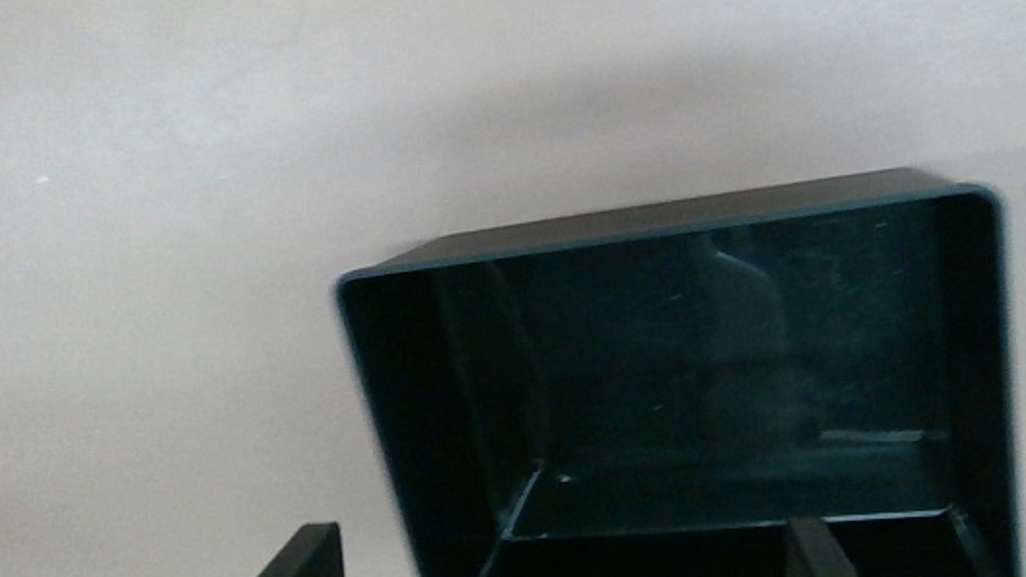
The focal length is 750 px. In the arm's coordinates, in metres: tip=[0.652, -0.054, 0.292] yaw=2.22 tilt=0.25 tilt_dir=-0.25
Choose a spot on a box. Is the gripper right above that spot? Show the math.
Box: pixel (613, 395)
Going straight down, the gripper lands at: (686, 231)
Offset right in the picture ≈ -0.043 m
Offset up in the picture ≈ -0.105 m
Picture right, in the arm's axes = (cos(yaw), sin(yaw)) = (cos(2.22), sin(2.22)) = (-0.605, 0.797)
Picture up, in the arm's axes = (-sin(yaw), cos(yaw)) = (-0.797, -0.605)
Move = offset right × picture right + offset up × picture up = -0.043 × (-0.605, 0.797) + (-0.105) × (-0.797, -0.605) = (0.110, 0.029) m
Target = tip + move = (0.652, -0.054) + (0.110, 0.029) = (0.762, -0.025) m
Length of the move = √(0.110² + 0.029²) = 0.114 m
Lined up (within 0.02 m)? 0.114 ≥ 0.02, so no
